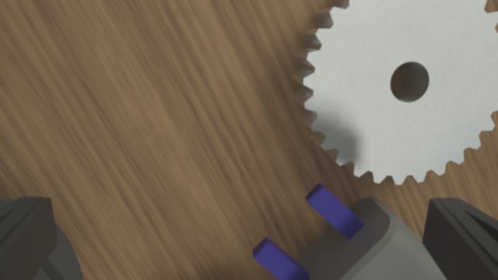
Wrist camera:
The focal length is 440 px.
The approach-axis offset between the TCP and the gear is 0.031 m.
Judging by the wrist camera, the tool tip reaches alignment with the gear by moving up.
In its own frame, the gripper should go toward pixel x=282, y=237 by 0.013 m to the right and 0.028 m down.
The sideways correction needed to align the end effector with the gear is 0.050 m to the right.
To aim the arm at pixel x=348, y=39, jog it 0.028 m to the right and 0.035 m up.
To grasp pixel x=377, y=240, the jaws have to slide right.
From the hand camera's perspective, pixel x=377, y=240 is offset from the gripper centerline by 0.016 m down.
